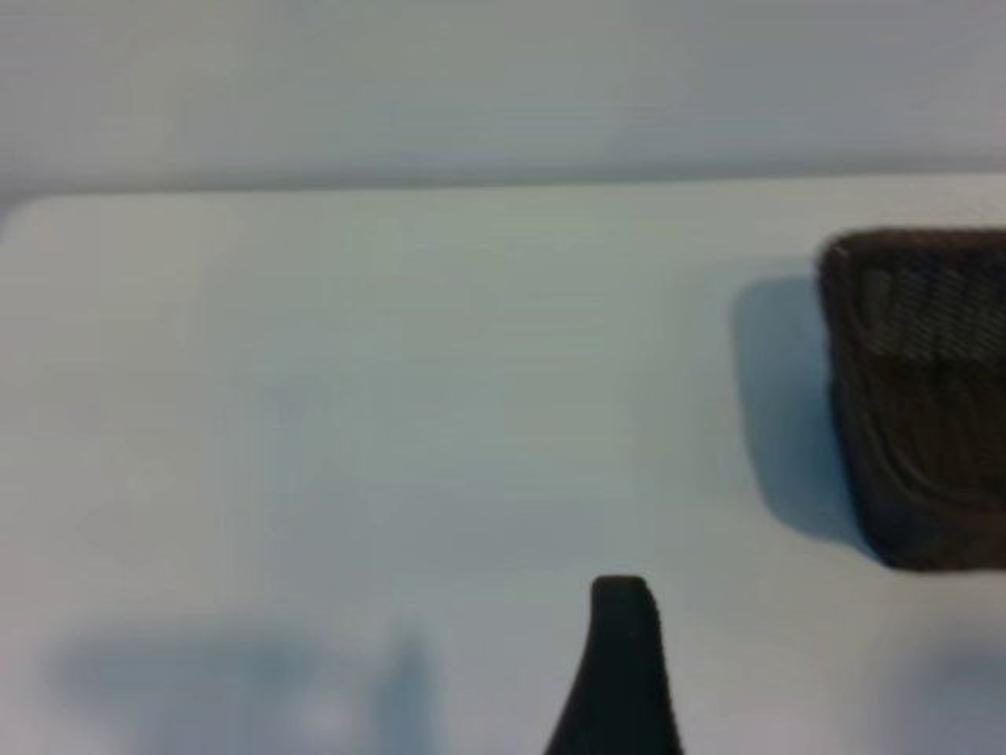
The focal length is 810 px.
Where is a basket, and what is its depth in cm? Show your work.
Position in the image: (928, 395)
Endpoints: (911, 230), (911, 570)
Span in the image = 570 - 230 = 340 px
Actual span ≈ 19.8 cm
Distance from the camera = focal length · actual span / span in the image = 810 · 19.8 / 340 = 47.2 cm
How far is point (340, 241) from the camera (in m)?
0.582
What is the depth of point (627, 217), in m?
0.605
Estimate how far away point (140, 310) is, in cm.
54.0
